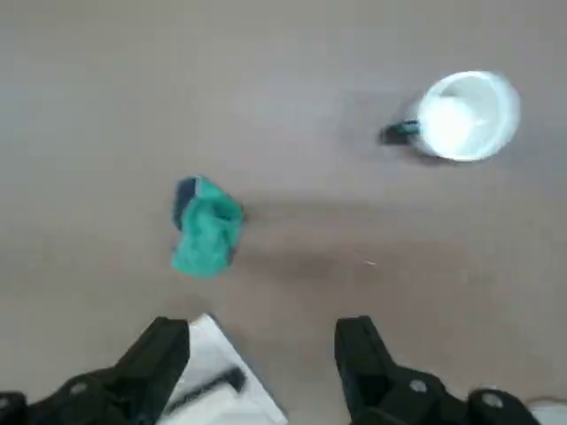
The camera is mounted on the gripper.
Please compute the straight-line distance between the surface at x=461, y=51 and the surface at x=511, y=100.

about 3.6 inches

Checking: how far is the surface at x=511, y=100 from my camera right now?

about 17.5 inches

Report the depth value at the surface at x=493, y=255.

about 19.0 inches

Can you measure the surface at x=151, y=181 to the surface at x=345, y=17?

about 13.6 inches

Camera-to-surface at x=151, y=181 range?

about 19.4 inches

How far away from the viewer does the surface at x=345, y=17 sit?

about 17.2 inches

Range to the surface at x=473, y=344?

about 20.1 inches

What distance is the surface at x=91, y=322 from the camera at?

about 21.4 inches

